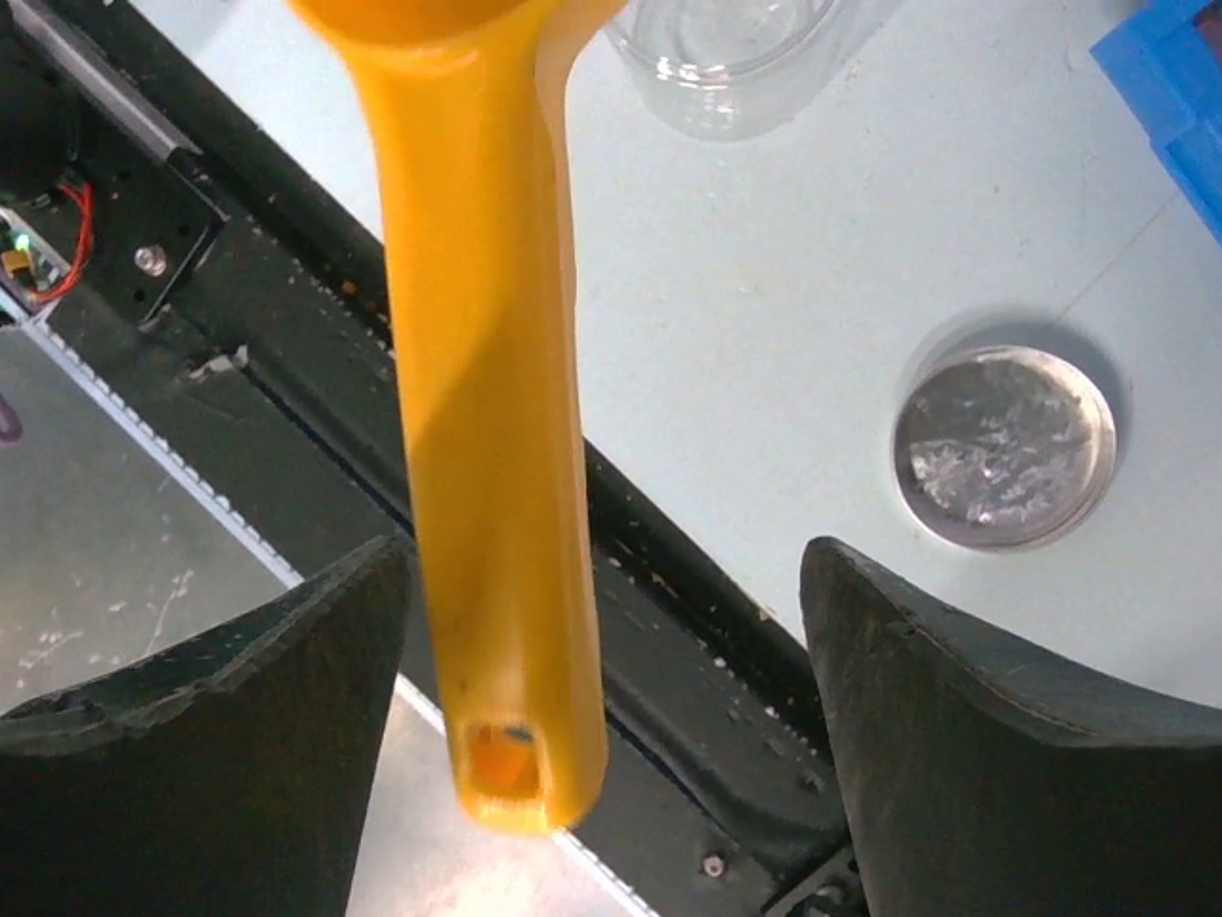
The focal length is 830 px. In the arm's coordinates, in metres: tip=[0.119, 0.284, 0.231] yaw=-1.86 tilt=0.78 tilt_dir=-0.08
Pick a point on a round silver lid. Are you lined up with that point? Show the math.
Round silver lid: at (1007, 446)
Where the gripper would land if lowered straight down: (600, 558)
Offset right in the picture ≈ 0.124 m
Offset up in the picture ≈ -0.003 m
Picture right, in the arm's axes = (cos(yaw), sin(yaw)) = (cos(-1.86), sin(-1.86)) = (-0.285, -0.958)
Picture up, in the arm's axes = (-sin(yaw), cos(yaw)) = (0.958, -0.285)
Move = offset right × picture right + offset up × picture up = 0.124 × (-0.285, -0.958) + (-0.003) × (0.958, -0.285) = (-0.038, -0.118) m
Target = tip + move = (0.119, 0.284) + (-0.038, -0.118) = (0.081, 0.166) m
Distance to move = √((-0.038)² + (-0.118)²) = 0.124 m
Lined up (within 0.02 m)? 0.124 ≥ 0.02, so no
